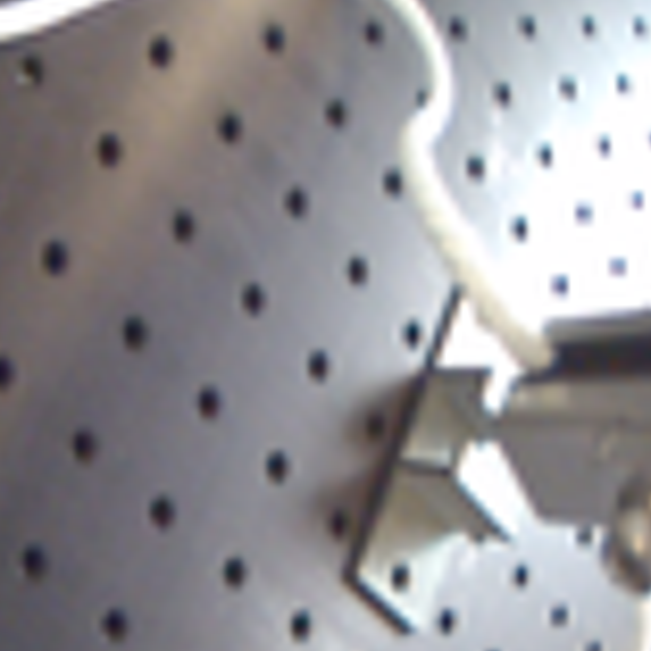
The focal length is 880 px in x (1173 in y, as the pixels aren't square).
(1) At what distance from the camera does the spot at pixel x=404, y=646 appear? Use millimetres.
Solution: 251mm
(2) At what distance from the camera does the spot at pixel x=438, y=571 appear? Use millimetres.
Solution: 253mm
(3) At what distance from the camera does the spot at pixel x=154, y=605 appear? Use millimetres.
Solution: 207mm
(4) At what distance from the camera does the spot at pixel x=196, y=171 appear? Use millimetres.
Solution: 217mm
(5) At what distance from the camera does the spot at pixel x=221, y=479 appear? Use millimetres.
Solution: 218mm
